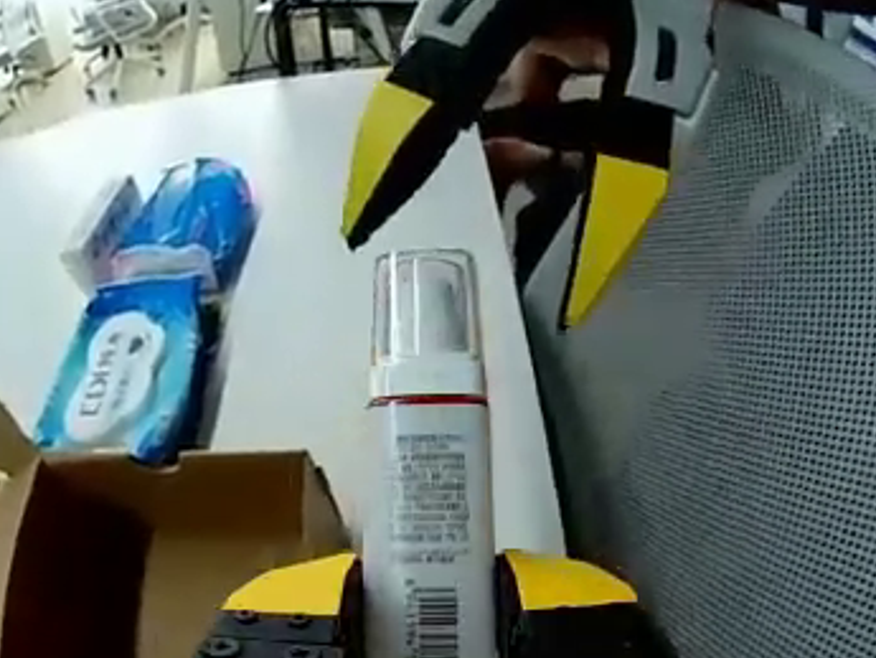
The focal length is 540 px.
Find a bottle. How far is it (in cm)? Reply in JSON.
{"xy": [427, 539], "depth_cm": 10.0}
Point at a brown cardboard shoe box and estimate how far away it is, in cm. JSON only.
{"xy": [67, 577], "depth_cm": 21.1}
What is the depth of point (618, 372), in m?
0.314
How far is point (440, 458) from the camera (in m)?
0.107
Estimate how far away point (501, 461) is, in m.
0.321
